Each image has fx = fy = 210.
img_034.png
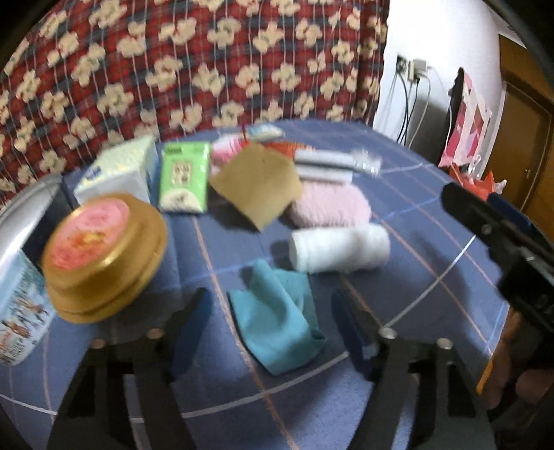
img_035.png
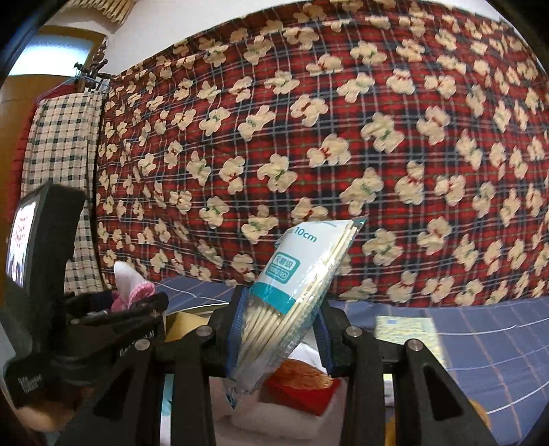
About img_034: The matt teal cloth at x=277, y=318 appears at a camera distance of 124 mm.
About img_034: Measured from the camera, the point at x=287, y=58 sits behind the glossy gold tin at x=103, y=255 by 271 mm.
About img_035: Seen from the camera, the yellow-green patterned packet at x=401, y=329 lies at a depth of 220 mm.
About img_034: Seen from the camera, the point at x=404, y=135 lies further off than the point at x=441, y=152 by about 95 mm.
